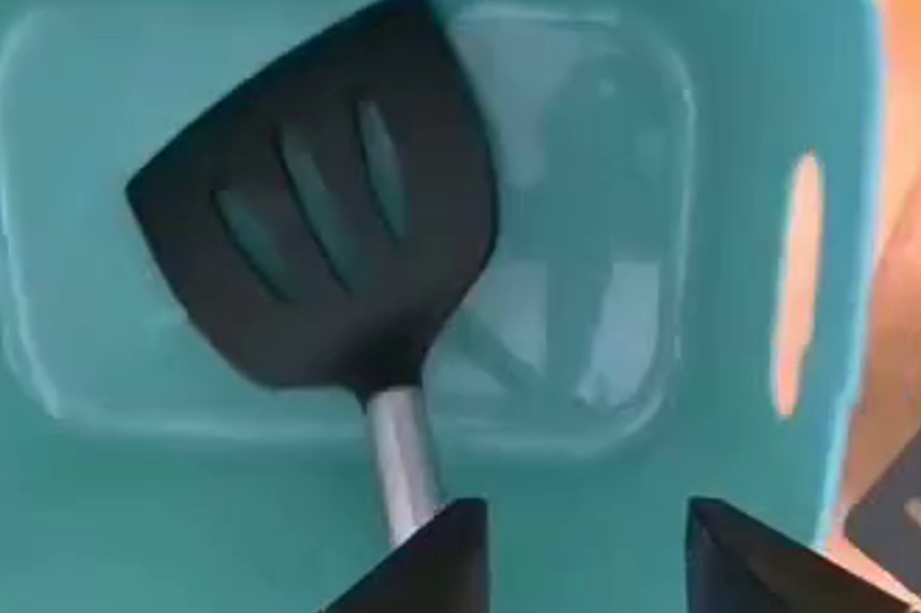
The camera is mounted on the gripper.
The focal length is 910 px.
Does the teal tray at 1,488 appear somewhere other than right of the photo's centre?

yes

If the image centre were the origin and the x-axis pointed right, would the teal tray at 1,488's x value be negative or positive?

negative

